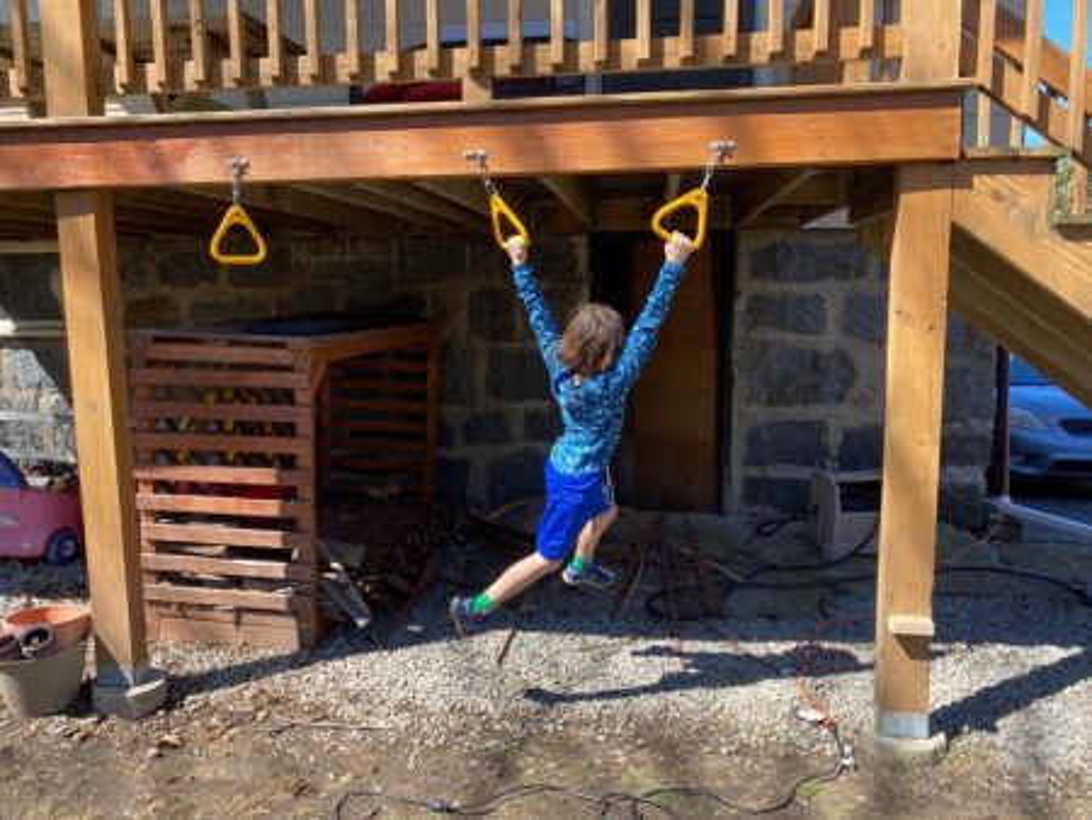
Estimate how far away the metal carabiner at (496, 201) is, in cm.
324.2
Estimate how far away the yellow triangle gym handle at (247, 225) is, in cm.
333.3
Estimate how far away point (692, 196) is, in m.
3.127
